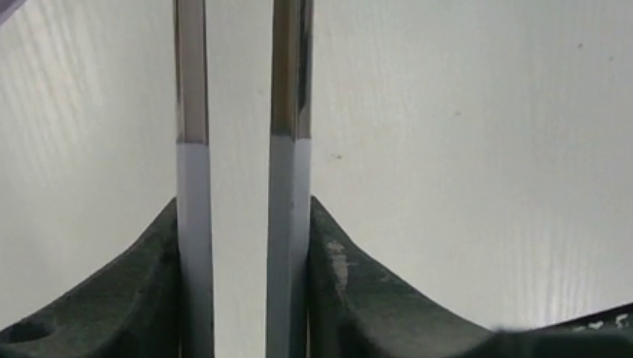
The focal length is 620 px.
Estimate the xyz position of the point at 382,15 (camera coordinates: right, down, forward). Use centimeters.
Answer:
(3.0, -7.6, 28.6)

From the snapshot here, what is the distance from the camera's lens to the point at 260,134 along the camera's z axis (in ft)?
0.967

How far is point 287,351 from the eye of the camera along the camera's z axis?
112mm

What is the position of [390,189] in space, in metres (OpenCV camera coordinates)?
(0.037, 0.005, 0.327)

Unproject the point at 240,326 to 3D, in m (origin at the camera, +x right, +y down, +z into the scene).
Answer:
(-0.042, 0.078, 0.337)

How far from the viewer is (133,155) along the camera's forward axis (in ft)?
0.925

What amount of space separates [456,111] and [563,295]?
0.145 meters

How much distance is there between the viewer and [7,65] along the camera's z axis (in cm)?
25.0

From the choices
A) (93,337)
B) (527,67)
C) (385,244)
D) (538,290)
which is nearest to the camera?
(93,337)

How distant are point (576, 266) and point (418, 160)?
0.129 metres

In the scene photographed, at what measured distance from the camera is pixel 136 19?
10.10 inches

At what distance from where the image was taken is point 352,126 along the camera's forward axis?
30.6 centimetres

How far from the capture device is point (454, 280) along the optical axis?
0.363 metres

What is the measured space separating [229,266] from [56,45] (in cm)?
13.8

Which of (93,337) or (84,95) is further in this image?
(84,95)

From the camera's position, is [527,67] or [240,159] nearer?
[240,159]

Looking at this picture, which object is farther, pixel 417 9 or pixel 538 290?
pixel 538 290

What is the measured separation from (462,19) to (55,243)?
221 millimetres

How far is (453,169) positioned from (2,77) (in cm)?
22.3

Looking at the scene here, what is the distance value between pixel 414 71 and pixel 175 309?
8.99 inches

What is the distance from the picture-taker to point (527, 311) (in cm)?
38.7

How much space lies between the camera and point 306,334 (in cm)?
11.4

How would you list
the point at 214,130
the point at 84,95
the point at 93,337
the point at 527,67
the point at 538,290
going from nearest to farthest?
the point at 93,337
the point at 84,95
the point at 214,130
the point at 527,67
the point at 538,290
